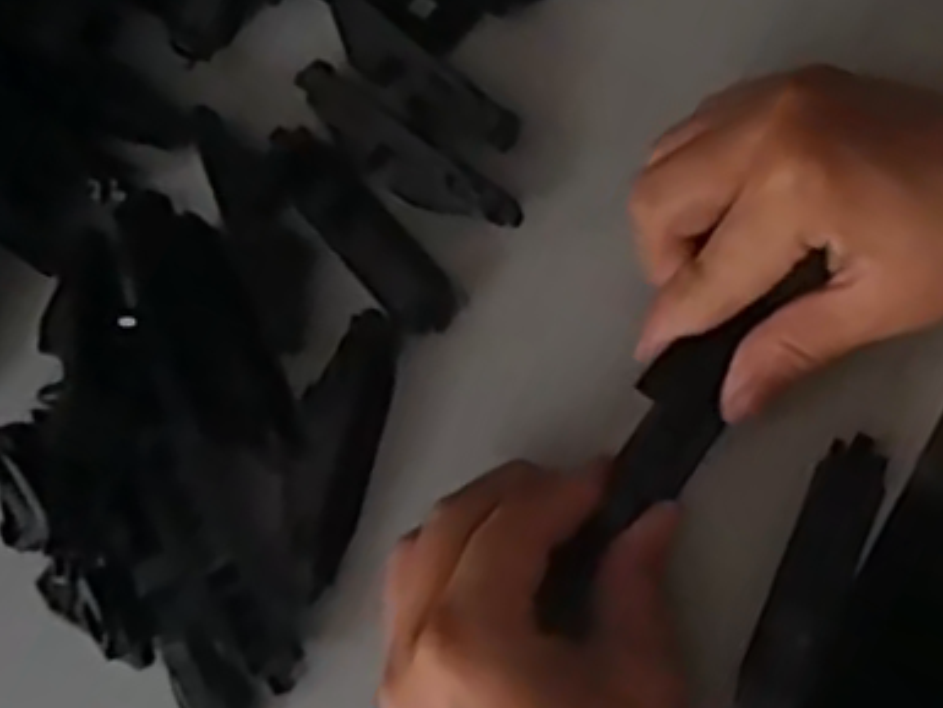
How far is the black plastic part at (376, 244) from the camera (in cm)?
40.5
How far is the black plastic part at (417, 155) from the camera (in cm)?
40.4
